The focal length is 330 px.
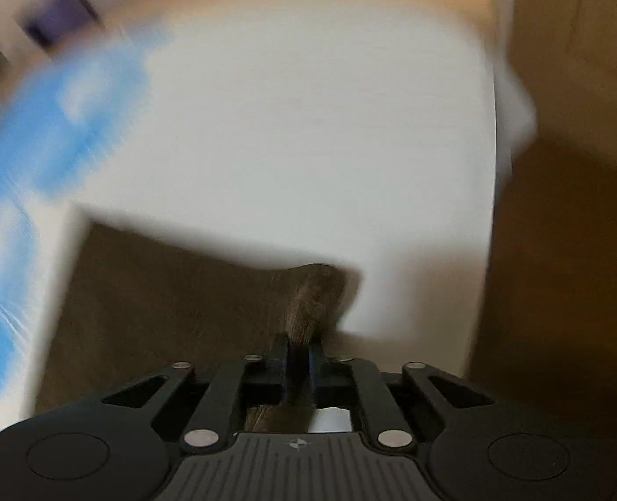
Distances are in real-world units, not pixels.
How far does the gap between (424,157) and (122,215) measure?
294 mm

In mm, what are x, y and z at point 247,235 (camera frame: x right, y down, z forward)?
(-47, -12, 253)

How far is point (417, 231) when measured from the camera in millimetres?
226

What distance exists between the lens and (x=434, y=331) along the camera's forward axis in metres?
0.194

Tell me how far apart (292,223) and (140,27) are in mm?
643

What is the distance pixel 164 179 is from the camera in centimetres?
30.4

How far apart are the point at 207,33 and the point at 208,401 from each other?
1.789 feet

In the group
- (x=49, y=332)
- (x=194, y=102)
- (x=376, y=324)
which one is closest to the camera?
(x=376, y=324)

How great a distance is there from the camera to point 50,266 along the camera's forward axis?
30.3 cm

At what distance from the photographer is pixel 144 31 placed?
1.636 feet

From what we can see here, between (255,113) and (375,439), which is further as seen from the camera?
(255,113)

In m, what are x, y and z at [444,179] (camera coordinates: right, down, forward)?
(0.106, -0.056, 0.237)

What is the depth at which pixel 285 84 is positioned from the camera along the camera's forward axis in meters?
0.323

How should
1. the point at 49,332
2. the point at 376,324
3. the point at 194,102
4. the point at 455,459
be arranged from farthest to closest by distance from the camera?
the point at 194,102, the point at 49,332, the point at 376,324, the point at 455,459

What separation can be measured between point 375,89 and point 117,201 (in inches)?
11.51

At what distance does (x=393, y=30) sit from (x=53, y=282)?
508mm

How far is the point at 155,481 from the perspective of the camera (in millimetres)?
40

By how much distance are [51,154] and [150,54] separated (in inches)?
9.51

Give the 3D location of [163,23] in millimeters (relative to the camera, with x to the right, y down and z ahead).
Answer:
(-288, -466, 497)

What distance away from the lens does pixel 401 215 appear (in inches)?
9.19

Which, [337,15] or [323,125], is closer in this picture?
[323,125]

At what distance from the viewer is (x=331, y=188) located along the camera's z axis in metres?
0.256
